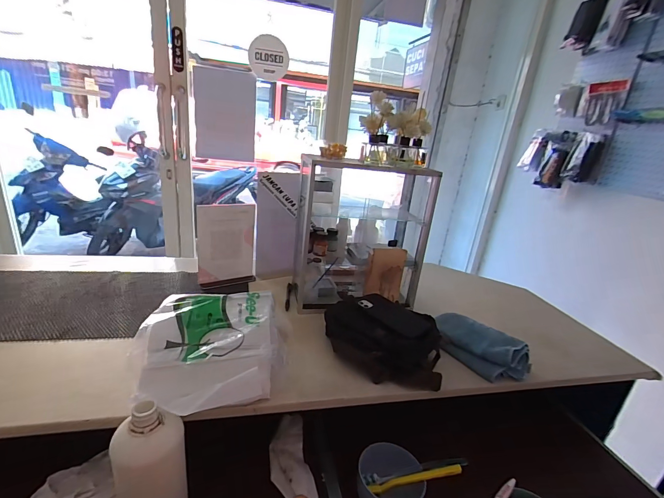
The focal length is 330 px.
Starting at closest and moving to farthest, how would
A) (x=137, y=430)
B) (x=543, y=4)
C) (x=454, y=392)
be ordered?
(x=137, y=430) → (x=454, y=392) → (x=543, y=4)

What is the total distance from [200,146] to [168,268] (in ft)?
2.862

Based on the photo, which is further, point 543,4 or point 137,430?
point 543,4

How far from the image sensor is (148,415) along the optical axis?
40.8cm

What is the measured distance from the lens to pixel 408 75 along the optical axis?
94.15 inches

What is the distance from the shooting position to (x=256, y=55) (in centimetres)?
148.5

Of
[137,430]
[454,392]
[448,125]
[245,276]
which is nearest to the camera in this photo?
[137,430]

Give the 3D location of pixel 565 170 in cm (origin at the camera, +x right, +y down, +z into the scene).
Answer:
(97.2, -32.7, 136.8)

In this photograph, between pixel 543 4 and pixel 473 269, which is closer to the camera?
pixel 543 4

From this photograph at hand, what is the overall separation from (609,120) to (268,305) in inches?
57.92

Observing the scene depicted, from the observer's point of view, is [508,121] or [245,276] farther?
[508,121]

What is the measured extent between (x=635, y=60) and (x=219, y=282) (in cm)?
163.8

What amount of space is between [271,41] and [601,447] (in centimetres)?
177.1

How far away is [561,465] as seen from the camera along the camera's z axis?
60.5cm

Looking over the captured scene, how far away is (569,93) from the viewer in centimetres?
138.5

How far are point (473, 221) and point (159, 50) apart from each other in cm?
186.5

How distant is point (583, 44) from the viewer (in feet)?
4.434

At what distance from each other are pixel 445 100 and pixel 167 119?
1.543m

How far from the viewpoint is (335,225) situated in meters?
0.926

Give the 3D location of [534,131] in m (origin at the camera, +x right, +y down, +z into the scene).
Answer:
(0.950, -0.551, 1.542)

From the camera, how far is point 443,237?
234.7 cm

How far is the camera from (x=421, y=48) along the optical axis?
2.251 metres

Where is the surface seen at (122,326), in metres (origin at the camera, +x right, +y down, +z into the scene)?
(-0.421, 0.156, 0.661)
